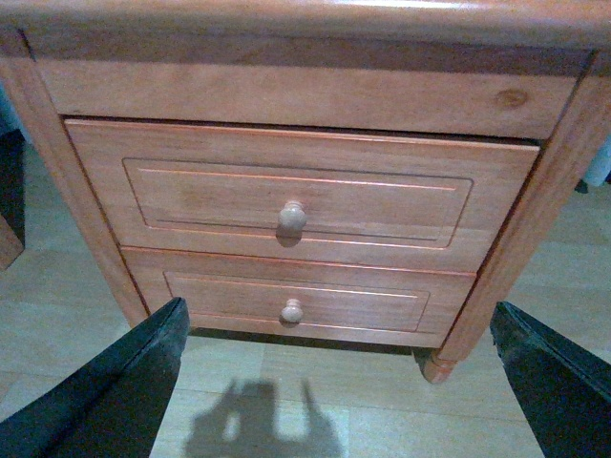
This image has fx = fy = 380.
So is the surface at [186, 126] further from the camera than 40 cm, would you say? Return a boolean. False
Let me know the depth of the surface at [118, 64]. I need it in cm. 25.6
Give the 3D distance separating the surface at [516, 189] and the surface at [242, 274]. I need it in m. 0.270
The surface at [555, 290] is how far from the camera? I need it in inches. 26.7
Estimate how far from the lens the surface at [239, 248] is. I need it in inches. 14.9
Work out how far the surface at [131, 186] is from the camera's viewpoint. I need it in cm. 33.6
